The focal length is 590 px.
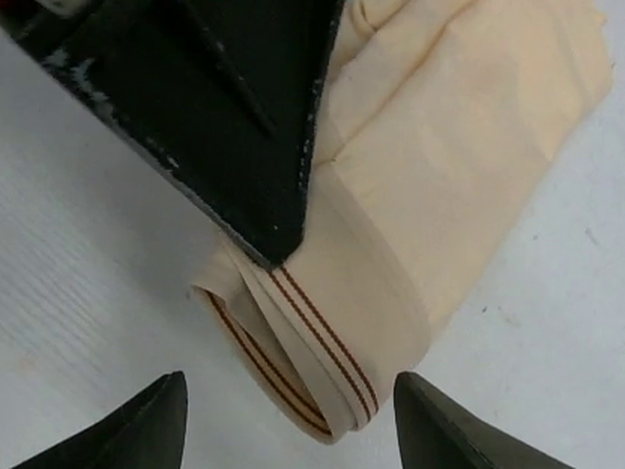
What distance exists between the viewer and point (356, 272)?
159mm

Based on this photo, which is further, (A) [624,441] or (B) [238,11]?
(A) [624,441]

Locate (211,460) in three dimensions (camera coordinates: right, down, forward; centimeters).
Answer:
(-4.5, 10.0, 25.5)

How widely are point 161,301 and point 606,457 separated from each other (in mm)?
251

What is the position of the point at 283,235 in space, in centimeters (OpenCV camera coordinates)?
(-0.7, 0.0, 14.7)

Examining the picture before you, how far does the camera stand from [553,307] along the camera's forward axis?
29.2 centimetres

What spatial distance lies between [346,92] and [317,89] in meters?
0.04

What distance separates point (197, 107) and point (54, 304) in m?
0.15

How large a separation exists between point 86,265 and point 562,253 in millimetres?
219

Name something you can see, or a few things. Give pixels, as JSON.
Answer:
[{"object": "underwear", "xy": [461, 149]}]

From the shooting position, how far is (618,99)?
286mm

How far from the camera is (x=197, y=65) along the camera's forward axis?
0.11 m

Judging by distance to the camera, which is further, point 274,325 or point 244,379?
point 244,379

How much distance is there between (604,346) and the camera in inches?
11.97

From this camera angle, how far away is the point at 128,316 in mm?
237

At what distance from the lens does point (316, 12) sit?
12.3 centimetres

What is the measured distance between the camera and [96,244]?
0.755 feet

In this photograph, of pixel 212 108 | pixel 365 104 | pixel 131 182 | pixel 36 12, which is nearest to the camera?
pixel 36 12
